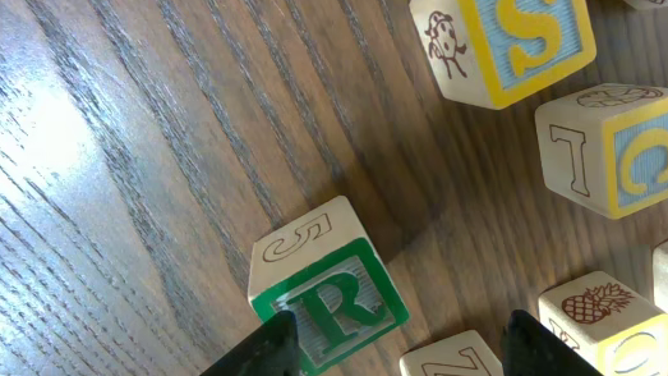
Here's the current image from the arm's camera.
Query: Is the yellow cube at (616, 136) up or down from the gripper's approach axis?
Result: Shift up.
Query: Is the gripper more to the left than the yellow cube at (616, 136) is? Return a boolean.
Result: True
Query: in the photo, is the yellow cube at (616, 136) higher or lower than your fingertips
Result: In the photo, the yellow cube at (616, 136) appears higher than the fingertips.
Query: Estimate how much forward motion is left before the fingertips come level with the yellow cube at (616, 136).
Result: Roughly 3.1 cm ahead of the tips.
